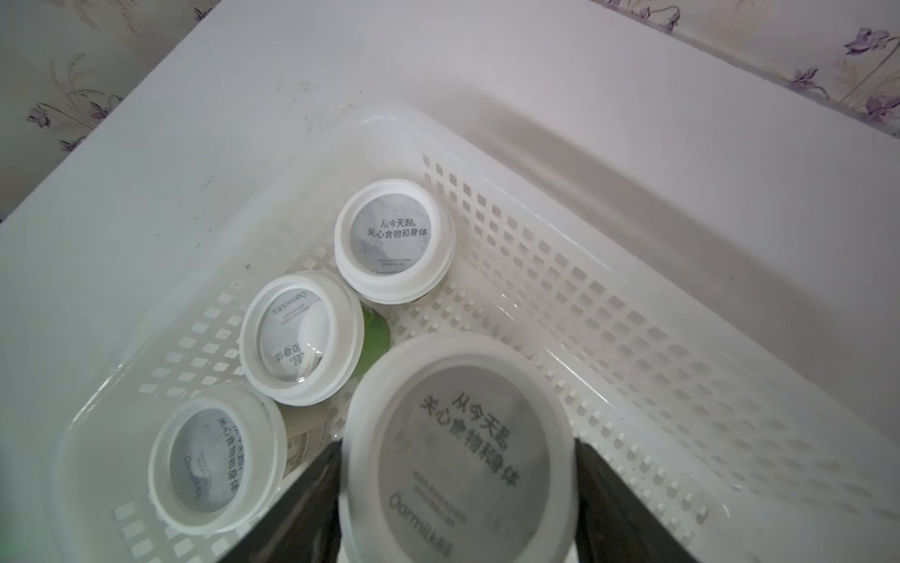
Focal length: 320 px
Q: To get the white perforated basket at (x=764, y=474) centred in the shot as soon as possible, should the camera turn right or left?
A: right
Q: Where should a robot be, right or left of the white perforated basket at (x=764, y=474), to pull it away from the side edge of the picture it's nearest?
A: left
